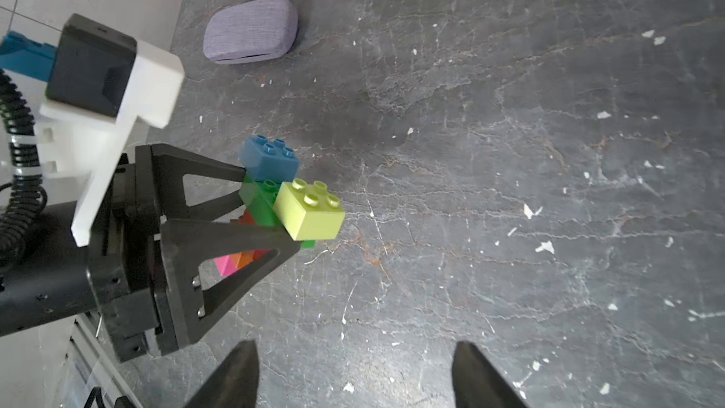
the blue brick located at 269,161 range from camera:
23 centimetres.
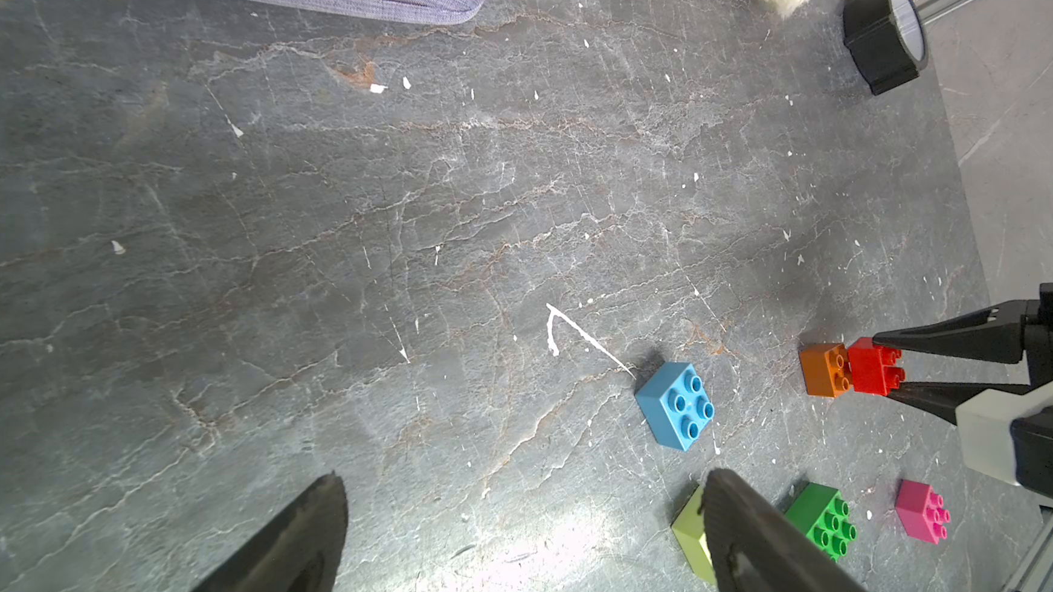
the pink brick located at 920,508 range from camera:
34 centimetres.
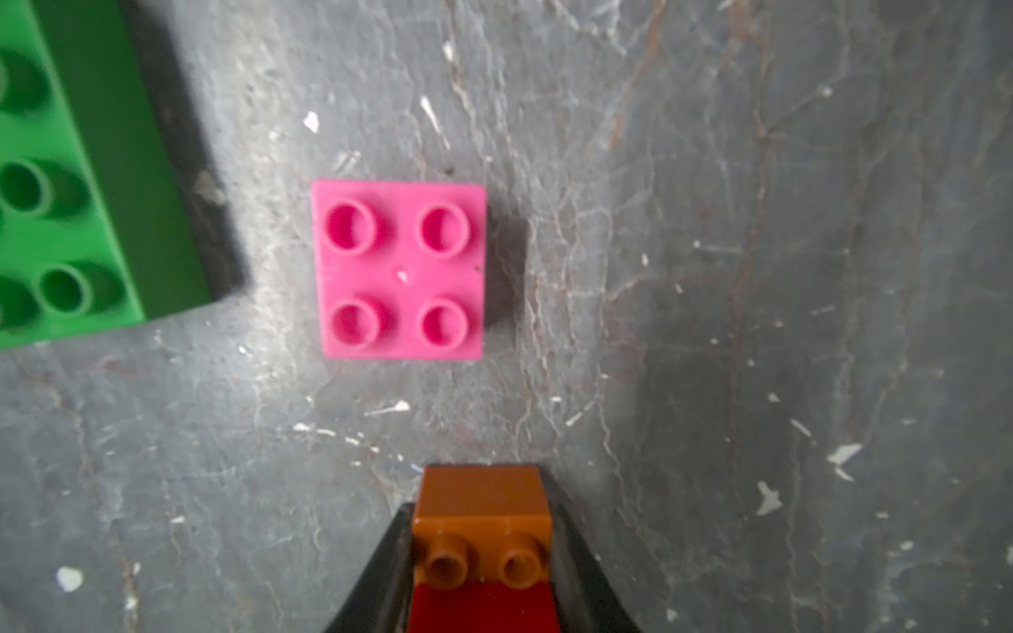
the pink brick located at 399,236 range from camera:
7 centimetres.
